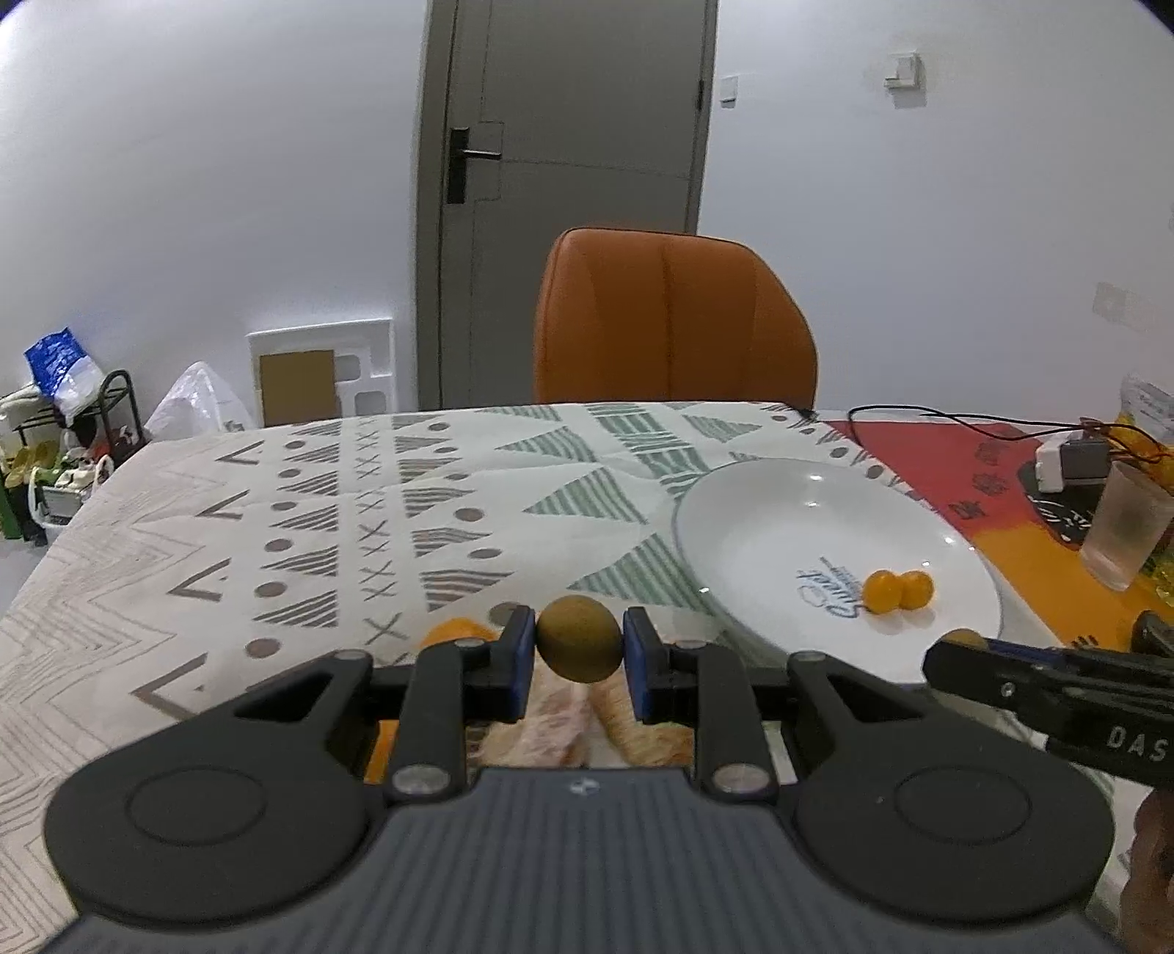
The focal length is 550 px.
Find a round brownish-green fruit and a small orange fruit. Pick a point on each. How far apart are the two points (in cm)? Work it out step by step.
Round brownish-green fruit: at (580, 643), depth: about 13.0 cm
Small orange fruit: at (882, 588), depth: about 27.7 cm
Offset across the image: about 17.4 cm
Depth offset = 27.7 - 13.0 = 14.7 cm
Total distance = sqrt(offset across the image^2 + depth offset^2) = sqrt(17.4^2 + 14.7^2) = 22.8 cm
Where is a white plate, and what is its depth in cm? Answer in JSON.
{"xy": [780, 544], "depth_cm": 33.7}
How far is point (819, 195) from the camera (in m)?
1.079
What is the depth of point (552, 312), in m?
0.655
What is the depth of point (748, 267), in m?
0.799
